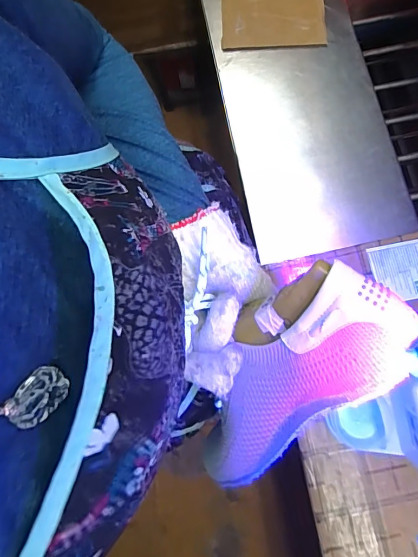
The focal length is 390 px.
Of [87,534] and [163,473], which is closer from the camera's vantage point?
[87,534]

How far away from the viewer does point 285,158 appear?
0.56 m

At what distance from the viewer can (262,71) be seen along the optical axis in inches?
21.40

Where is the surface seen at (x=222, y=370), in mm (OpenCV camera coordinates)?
(11, 52, 286)

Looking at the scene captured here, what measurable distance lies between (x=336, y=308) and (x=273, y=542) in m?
1.36

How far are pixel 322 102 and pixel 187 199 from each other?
0.38 metres

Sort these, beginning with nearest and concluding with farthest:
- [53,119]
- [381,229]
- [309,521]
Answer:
[53,119] < [381,229] < [309,521]

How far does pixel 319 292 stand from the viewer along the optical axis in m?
0.24

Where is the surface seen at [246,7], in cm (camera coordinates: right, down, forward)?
(6.1, -44.6, 53.3)

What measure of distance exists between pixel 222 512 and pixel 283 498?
185mm

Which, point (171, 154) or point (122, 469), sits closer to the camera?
point (122, 469)

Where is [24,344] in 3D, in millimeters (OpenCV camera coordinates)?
(-68, 19, 165)

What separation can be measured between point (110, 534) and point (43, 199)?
0.15 m

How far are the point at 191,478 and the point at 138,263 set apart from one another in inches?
54.09

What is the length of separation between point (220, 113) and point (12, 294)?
1.30 m

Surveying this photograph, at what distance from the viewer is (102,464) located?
0.19 m

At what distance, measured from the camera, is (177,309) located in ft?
0.72

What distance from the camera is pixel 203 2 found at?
1.788 ft

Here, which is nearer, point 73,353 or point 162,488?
point 73,353

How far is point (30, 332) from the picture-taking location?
166 mm

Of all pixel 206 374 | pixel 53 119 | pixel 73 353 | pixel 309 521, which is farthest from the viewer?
pixel 309 521

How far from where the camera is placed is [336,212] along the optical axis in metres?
0.56

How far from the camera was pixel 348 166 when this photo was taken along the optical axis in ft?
1.79
